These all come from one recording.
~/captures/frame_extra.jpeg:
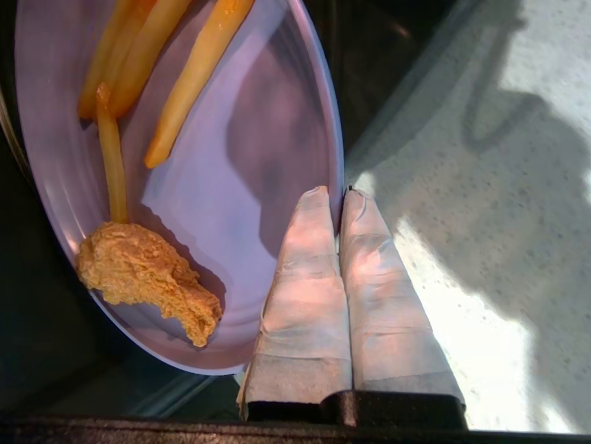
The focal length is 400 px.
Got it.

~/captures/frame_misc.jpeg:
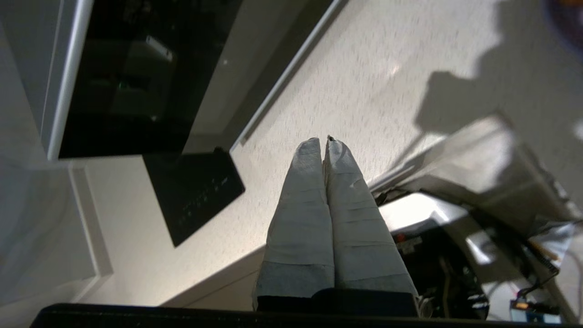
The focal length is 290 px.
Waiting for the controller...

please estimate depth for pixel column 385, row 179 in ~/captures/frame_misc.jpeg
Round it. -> 37 centimetres
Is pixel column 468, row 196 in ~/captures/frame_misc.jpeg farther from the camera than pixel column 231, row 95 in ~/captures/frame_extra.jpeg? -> yep
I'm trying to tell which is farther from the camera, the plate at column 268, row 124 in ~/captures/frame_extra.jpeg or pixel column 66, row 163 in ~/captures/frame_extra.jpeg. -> pixel column 66, row 163 in ~/captures/frame_extra.jpeg
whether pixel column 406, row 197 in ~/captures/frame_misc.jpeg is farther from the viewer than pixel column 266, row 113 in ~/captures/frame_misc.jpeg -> nope
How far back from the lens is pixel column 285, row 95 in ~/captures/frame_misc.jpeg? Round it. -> 47 centimetres
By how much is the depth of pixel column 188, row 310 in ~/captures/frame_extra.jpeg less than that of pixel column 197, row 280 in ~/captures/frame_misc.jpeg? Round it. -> 50 centimetres
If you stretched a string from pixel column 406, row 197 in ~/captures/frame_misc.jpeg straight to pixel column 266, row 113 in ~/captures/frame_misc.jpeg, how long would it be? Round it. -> 26 centimetres
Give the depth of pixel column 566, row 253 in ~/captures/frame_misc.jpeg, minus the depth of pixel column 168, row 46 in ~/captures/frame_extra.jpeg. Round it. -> 9 centimetres
